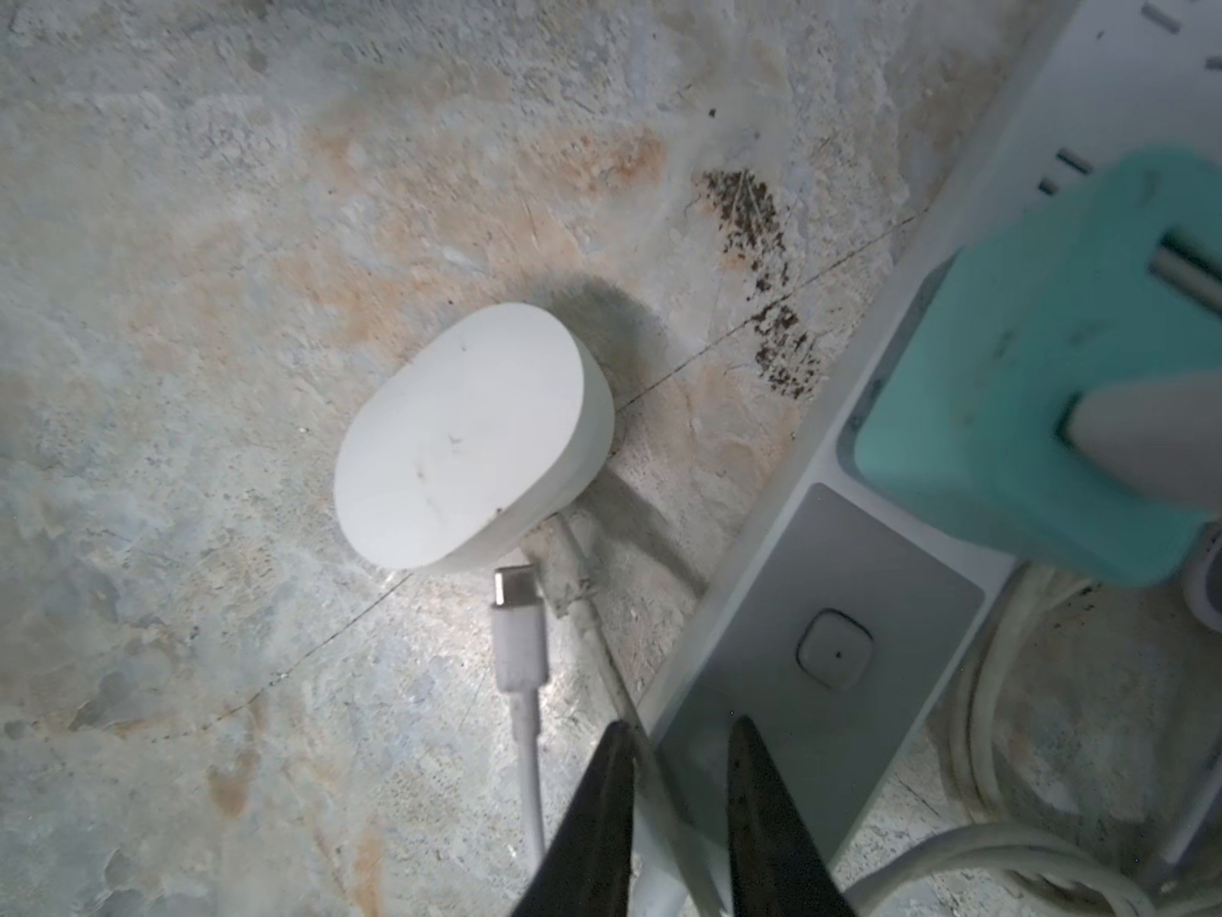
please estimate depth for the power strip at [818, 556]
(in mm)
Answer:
Depth: 100 mm.
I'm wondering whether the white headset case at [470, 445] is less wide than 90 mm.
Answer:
yes
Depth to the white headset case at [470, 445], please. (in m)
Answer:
0.099 m or so.
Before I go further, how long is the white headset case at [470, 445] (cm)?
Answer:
Approximately 6.0 cm.
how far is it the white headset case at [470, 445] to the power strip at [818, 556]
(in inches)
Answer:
Roughly 2.8 in in a straight line.
